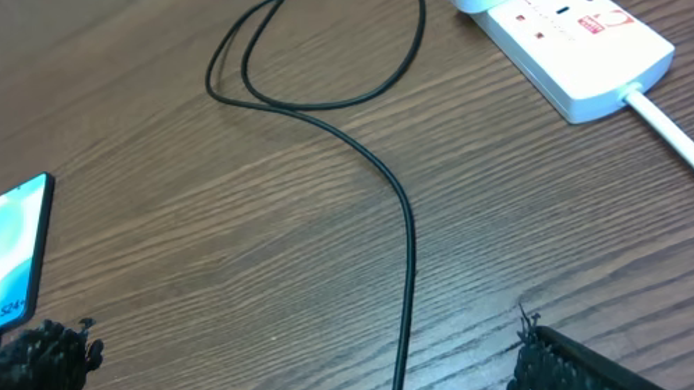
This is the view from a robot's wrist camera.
### So how far away from us is the spot at x=176, y=28 in this picture? (Unit: cm) Digits only.
50.3

### Can you see whether the spot at x=247, y=109 or the spot at x=50, y=341 is farther from the camera?
spot at x=247, y=109

### Say whether the spot at x=319, y=64 is located less than 60 centimetres from the camera that shot this.
Yep

### If I'm looking through this camera, how far away is the spot at x=631, y=286? (Unit: cm) Digits only.
23.2

### What distance separates the spot at x=535, y=275 from the camera? (Unit: cm) Digits only.
24.7

